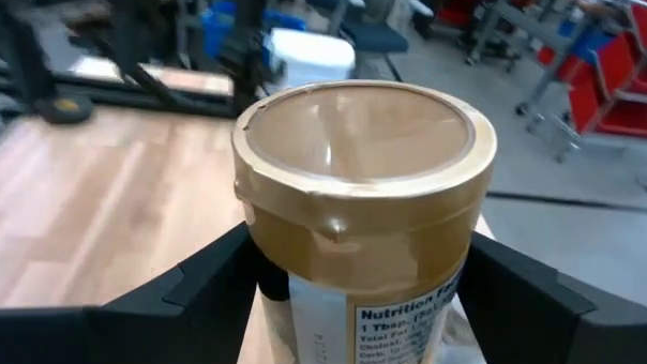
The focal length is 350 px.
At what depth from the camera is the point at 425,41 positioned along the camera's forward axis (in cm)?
438.1

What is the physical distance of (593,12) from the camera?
2.640m

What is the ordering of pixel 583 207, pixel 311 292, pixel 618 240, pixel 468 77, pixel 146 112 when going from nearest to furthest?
1. pixel 311 292
2. pixel 146 112
3. pixel 618 240
4. pixel 583 207
5. pixel 468 77

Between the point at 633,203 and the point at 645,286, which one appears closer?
the point at 645,286

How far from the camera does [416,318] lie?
7.8cm

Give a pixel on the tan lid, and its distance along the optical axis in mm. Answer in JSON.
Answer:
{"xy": [339, 223], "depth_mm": 62}

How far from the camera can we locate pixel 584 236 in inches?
82.25

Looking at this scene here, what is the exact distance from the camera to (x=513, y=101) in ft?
11.395

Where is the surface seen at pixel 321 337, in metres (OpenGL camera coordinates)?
(0.000, -0.037, -0.082)

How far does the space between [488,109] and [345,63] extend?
6.835 ft

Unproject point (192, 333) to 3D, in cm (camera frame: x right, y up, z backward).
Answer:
(-2.3, -2.7, -6.1)

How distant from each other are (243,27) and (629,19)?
3.076m

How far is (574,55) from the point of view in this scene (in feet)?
9.473

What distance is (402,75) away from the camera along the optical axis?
133.95 inches

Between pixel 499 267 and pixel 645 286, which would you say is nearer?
pixel 499 267

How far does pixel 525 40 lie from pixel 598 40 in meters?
1.113

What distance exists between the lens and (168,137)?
2.058 feet

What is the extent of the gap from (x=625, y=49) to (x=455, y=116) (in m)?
3.240
